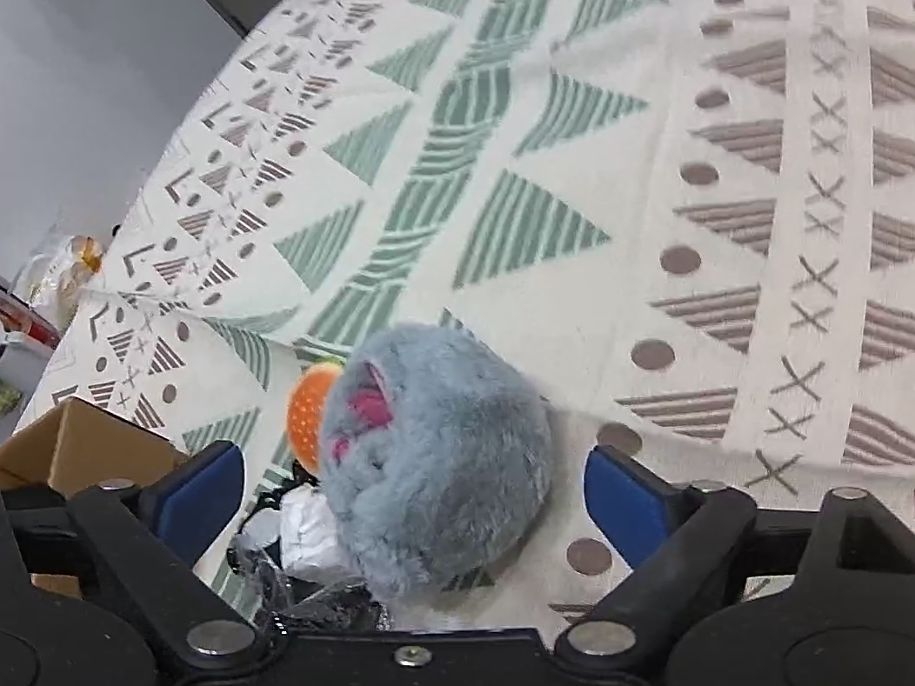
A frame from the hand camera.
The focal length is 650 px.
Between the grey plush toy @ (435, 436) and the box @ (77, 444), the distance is 22 cm.
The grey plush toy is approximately 9 cm in width.
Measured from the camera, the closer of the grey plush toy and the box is the grey plush toy.
